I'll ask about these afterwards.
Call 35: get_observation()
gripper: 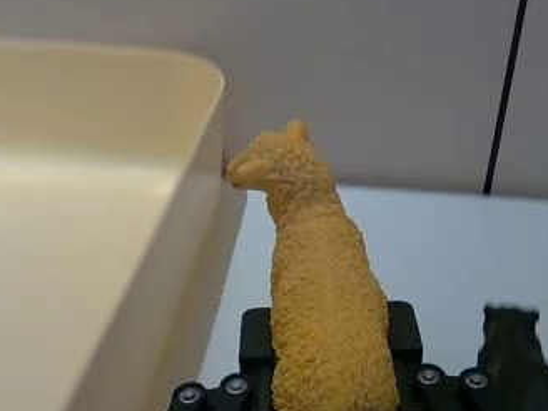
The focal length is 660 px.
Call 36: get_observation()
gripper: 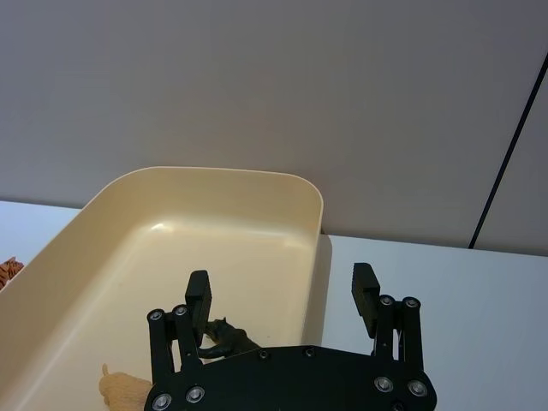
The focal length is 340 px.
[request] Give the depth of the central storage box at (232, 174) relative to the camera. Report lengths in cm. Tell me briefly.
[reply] Roughly 35.6cm.
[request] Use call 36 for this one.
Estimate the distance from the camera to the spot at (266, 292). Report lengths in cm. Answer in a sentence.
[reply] Its depth is about 34.1cm.
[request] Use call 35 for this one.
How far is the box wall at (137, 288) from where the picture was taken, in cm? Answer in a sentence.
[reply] The camera is 23.7cm from the box wall at (137, 288).
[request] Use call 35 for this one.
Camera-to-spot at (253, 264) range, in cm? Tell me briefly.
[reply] Roughly 35.7cm.
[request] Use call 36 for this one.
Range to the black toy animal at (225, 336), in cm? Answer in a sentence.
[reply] The depth is 30.7cm.
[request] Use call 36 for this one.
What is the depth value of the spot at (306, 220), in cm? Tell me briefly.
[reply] Close to 35.9cm.
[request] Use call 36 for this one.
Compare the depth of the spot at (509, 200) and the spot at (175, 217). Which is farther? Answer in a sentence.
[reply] The spot at (175, 217) is farther.
